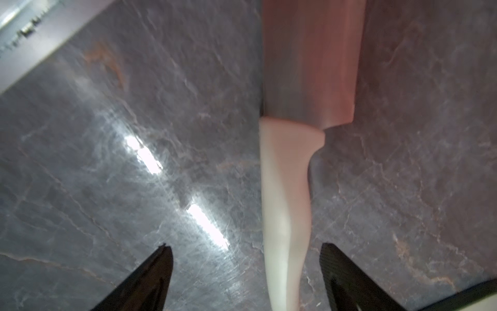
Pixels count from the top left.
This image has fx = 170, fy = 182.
Is the cream handle seen at (290, 140) right of the gripper or left of it? Answer: Right.
distance camera the cream handle seen at (290, 140) Answer: About 3.3 inches.
In the tool frame, what's the up-or-down component of the offset to the cream handle seen at (290, 140) from the tool axis? Answer: Up: 2.2 inches.
